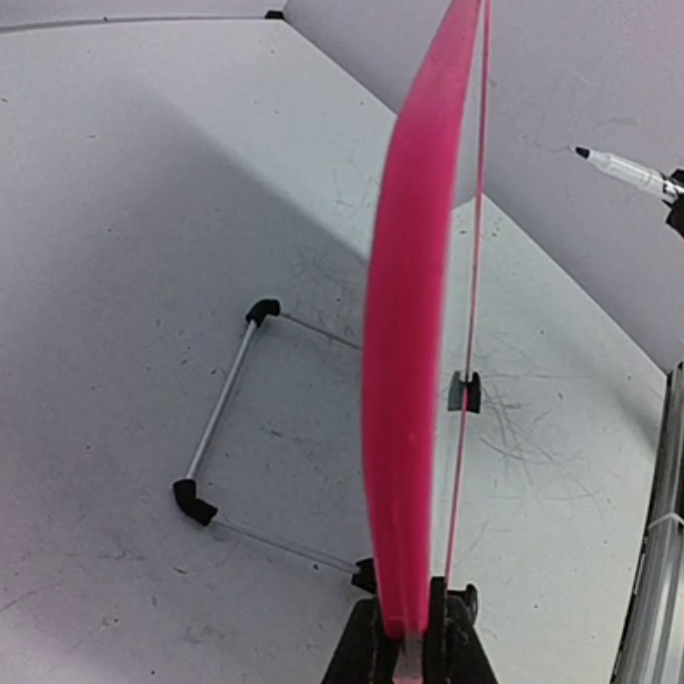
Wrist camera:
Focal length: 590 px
tool tip to the marker @ (624, 172), distance please -> Approximately 0.193 m.
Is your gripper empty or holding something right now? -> It is holding something, as its jaws are closed around the lower end of a pink object.
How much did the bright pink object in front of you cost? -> I can't tell its price from this photo.
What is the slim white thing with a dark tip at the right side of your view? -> It looks like a marker pen.
